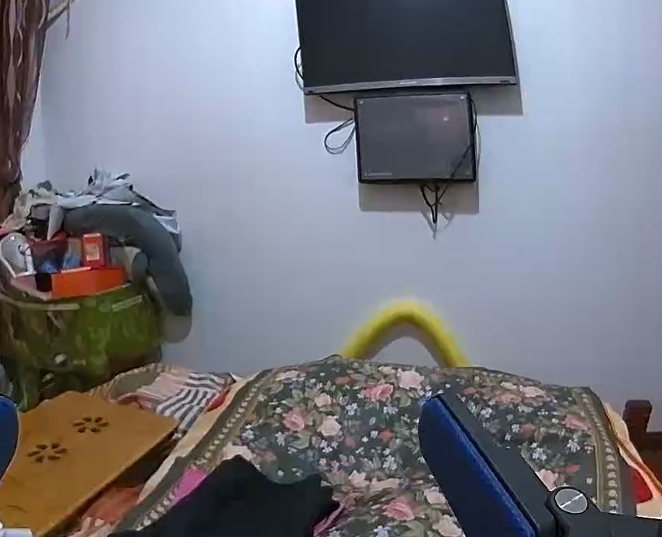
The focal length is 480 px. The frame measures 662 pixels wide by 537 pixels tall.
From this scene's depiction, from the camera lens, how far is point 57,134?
195.4cm

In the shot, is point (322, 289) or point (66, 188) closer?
point (322, 289)

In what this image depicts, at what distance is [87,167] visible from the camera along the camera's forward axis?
1.94m

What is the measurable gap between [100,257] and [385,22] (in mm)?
1301

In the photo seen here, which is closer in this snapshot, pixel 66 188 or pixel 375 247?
pixel 375 247

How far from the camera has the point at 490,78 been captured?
1.42m

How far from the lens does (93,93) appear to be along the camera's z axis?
186.9 centimetres

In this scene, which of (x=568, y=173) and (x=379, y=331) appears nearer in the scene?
(x=568, y=173)

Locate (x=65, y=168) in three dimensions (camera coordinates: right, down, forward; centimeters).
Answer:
(-122.0, -47.9, 197.2)

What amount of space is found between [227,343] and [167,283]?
0.34 metres

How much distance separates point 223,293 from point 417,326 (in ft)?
2.50

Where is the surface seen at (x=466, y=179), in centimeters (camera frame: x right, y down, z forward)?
(44.5, -27.9, 150.0)

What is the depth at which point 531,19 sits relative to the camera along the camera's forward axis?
1.40 metres

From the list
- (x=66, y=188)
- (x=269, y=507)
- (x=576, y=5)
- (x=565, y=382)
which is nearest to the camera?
(x=269, y=507)

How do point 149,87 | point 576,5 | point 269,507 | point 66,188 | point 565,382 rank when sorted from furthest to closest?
point 66,188 > point 149,87 > point 565,382 > point 576,5 > point 269,507

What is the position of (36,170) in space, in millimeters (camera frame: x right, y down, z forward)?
(-1378, -482, 1953)

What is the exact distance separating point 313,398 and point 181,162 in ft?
4.12

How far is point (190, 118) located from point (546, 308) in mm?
1504

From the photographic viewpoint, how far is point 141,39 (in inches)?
69.58

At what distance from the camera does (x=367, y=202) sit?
1665 mm

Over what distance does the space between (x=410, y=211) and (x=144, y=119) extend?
1.13 meters

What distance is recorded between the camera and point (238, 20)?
1.66m

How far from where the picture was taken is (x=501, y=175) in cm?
153.4
